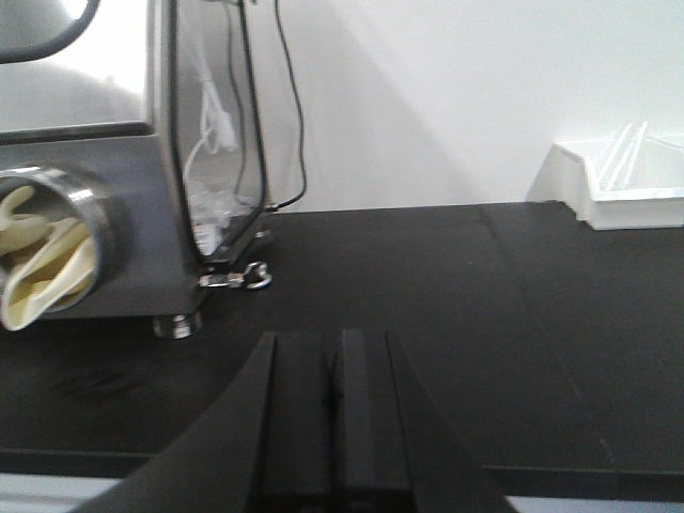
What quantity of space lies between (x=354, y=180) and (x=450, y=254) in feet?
1.135

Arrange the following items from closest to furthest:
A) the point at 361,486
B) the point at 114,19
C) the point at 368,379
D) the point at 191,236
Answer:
the point at 361,486
the point at 368,379
the point at 114,19
the point at 191,236

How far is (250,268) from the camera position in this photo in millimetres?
762

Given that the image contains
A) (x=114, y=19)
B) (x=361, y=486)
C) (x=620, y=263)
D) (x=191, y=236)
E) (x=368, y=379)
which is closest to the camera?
(x=361, y=486)

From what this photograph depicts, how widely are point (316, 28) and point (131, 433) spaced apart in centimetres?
78.6

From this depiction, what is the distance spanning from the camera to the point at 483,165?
1015 millimetres

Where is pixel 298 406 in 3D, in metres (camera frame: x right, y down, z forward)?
(-0.005, 0.029, 0.089)

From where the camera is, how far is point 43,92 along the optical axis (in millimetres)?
502

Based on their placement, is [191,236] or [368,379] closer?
[368,379]

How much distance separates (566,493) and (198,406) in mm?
294

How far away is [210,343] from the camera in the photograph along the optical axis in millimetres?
571

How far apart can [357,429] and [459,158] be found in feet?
3.228

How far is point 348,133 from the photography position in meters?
1.033

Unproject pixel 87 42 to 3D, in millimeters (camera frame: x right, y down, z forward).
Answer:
(-231, -182, 506)

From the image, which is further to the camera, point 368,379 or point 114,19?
point 114,19

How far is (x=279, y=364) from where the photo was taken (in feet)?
0.331

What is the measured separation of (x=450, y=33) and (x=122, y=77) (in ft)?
2.131

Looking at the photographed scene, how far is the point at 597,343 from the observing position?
503 millimetres

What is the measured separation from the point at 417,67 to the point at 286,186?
1.123 feet

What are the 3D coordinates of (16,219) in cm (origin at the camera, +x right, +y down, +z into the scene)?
(-32.5, -1.4, 55.2)

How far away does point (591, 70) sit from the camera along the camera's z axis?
938mm

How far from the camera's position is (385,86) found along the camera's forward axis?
0.997m
